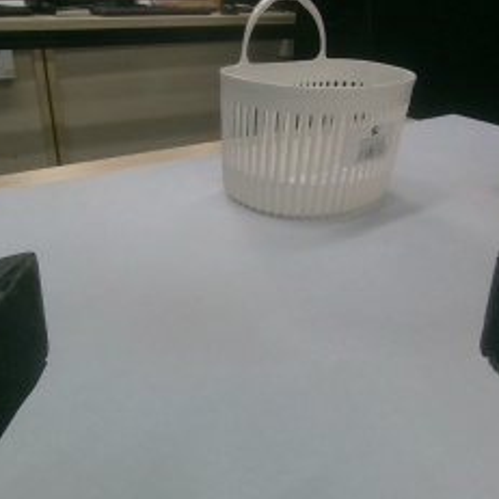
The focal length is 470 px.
**Question:** Between the handle at pixel 312,9 and the basket at pixel 316,111, which is nearer the lens?
**Answer:** the basket

**Question:** Quick check: width of the basket at pixel 316,111, in m?
**Answer:** 0.138 m

